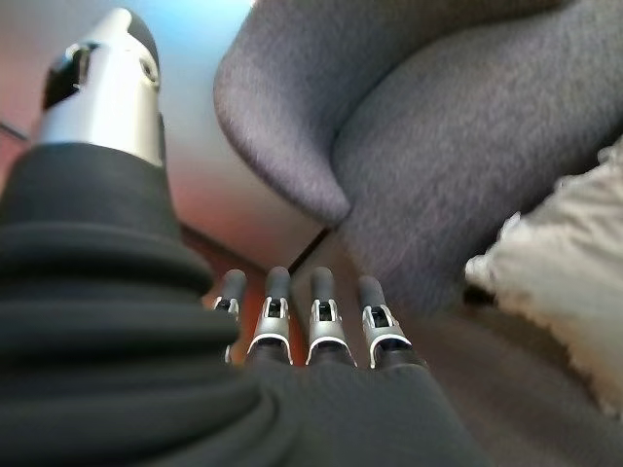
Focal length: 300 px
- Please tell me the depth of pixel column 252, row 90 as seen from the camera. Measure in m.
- 0.747 m.
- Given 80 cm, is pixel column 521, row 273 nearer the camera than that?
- Yes.
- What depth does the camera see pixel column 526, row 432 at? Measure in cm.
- 51.7 cm.
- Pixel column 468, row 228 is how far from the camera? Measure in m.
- 0.422 m.
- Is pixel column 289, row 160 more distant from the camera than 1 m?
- No.
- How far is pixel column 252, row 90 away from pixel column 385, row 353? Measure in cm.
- 74.4 cm.
